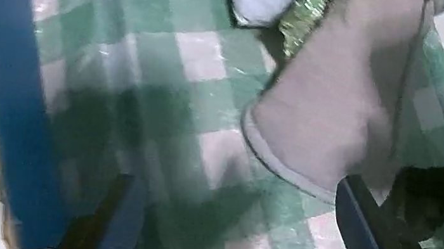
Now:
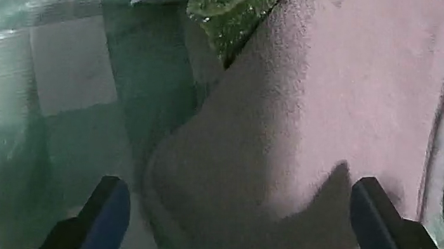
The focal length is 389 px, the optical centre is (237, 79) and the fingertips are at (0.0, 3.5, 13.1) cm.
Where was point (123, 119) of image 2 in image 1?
[230, 88]
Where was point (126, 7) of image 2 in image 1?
[230, 27]
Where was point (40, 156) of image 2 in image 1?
[186, 103]
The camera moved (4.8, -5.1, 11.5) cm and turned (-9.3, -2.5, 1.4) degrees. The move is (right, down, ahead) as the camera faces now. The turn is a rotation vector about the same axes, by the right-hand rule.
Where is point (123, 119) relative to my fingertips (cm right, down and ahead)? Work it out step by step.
In image 1: (230, 88)
Lens distortion: small
With the camera's turn undone = (230, 88) rotated by (9.3, 2.5, -1.4) degrees = (246, 24)
Parallax in x = 246 − 123 = 123 px
Pixels from centre = 246 − 237 = 9 px
Depth = (focal length × move right − pixels from centre × move ahead) ÷ parallax = (389 × 4.8 − 9 × 11.5) ÷ 123 = (1867.2 − 103.5) ÷ 123 = 1763.7 ÷ 123 = 14.3 cm
Right of the camera ≈ -4.4 cm
Down from the camera ≈ 1.5 cm
Offset = (right, down, depth) − fingertips = (-4.4, 1.5, 14.3) − (0.0, 3.5, 13.1) = (-4.4, -2.0, 1.2) cm
Is that point where the fingertips would close? no
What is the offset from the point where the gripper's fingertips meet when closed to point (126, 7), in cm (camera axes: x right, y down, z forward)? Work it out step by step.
In image 1: (230, 27)
Lens distortion: small
With the camera's turn undone = (230, 27) rotated by (9.3, 2.5, -1.4) degrees = (245, -39)
Parallax in x = 245 − 126 = 119 px
Pixels from centre = 245 − 237 = 8 px
Depth = (focal length × move right − pixels from centre × move ahead) ÷ parallax = (389 × 4.8 − 8 × 11.5) ÷ 119 = (1867.2 − 92) ÷ 119 = 1775.2 ÷ 119 = 14.9 cm
Right of the camera ≈ -4.5 cm
Down from the camera ≈ -2.9 cm
Offset = (right, down, depth) − fingertips = (-4.5, -2.9, 14.9) − (0.0, 3.5, 13.1) = (-4.5, -6.4, 1.8) cm
Is that point where the fingertips would close? no
